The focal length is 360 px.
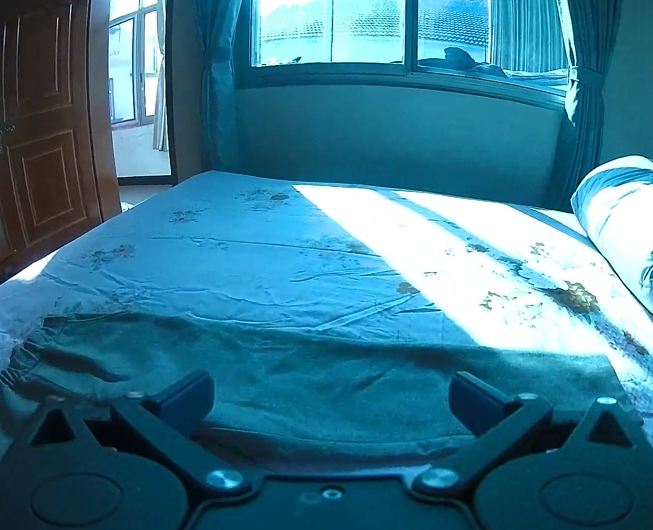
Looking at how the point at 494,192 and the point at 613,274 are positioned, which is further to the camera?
the point at 494,192

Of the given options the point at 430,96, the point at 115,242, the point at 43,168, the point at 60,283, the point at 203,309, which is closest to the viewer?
the point at 203,309

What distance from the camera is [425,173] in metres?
1.567

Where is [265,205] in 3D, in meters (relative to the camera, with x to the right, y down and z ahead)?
(-0.178, -0.174, 1.038)

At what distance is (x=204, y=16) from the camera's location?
1.370 metres

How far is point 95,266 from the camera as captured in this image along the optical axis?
67.0cm

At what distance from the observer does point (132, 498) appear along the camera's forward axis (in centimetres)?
4.5

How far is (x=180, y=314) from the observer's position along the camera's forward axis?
1.737 feet

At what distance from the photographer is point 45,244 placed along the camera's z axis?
1.786 m

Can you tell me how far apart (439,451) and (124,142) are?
435.0 cm

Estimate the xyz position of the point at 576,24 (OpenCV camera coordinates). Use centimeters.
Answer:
(105.6, -106.8, 102.7)

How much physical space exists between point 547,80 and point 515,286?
1.593 m

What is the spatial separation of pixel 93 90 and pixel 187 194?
5.447 ft

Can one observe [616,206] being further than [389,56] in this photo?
No

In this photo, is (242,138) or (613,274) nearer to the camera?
(613,274)

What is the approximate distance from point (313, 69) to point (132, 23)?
3.239 m

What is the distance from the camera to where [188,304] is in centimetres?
55.4

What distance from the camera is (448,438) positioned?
12.60 inches

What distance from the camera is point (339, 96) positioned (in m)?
1.548

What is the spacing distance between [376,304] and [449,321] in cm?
11.4

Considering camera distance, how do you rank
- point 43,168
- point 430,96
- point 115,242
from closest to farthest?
1. point 115,242
2. point 430,96
3. point 43,168

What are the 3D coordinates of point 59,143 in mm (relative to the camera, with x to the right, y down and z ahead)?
(-1684, -800, 1755)

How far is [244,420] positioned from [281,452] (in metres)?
0.055
